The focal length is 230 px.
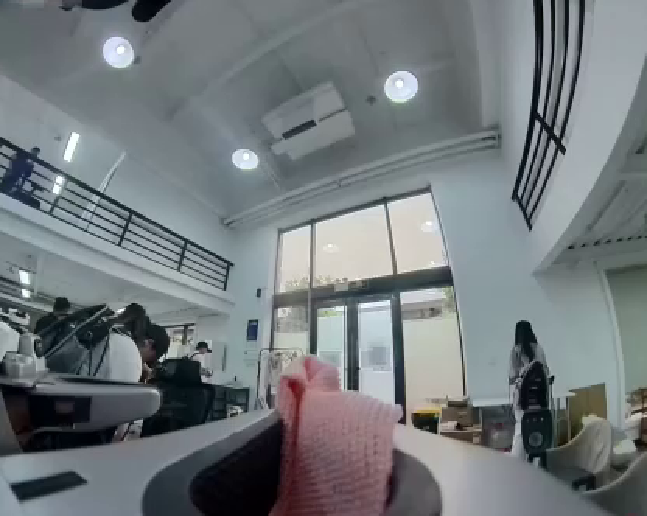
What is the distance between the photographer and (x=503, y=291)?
3.025 meters

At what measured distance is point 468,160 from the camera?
160.21 inches

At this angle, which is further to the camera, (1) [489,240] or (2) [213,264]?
(2) [213,264]

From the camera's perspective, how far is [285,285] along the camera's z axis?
5110 mm

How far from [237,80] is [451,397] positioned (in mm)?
6404

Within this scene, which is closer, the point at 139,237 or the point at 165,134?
the point at 139,237

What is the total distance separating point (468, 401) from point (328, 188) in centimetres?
437.9

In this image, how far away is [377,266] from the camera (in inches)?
171.67

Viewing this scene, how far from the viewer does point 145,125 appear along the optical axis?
4.036m

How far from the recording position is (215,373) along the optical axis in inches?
173.02

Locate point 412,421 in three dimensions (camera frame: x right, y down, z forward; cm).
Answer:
(130.9, 222.8, 273.1)

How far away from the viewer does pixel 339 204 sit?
5.041m

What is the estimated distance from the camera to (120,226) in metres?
3.355

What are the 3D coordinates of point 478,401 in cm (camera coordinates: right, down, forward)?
(200.8, 172.2, 238.0)

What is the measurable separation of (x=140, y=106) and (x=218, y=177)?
251.6cm

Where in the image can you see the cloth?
[324, 487]

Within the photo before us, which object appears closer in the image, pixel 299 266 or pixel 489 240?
pixel 489 240

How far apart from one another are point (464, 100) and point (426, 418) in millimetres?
5396
